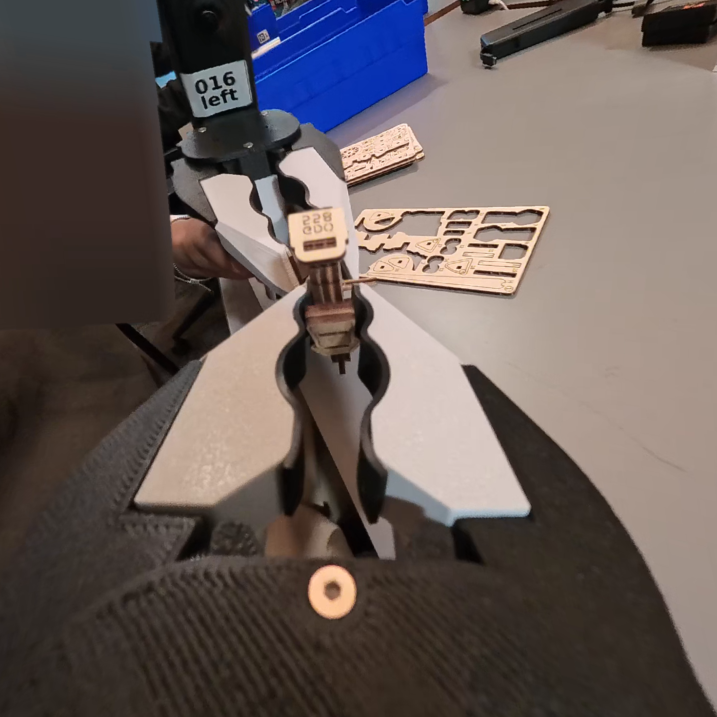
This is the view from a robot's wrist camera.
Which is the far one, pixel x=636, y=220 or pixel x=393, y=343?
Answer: When pixel x=636, y=220 and pixel x=393, y=343 are compared by camera distance, the farther is pixel x=636, y=220.
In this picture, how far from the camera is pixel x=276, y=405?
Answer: Looking through the camera, pixel x=276, y=405 is about 8.3 centimeters away.
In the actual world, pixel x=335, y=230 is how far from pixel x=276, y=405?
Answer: The Euclidean distance from pixel x=335, y=230 to pixel x=276, y=405 measures 5.4 centimeters.
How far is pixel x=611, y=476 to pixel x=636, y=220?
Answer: The actual distance between pixel x=611, y=476 and pixel x=636, y=220 is close to 17.4 centimeters.
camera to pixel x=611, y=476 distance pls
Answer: The distance from the camera to pixel x=611, y=476 is 17.9 centimeters.
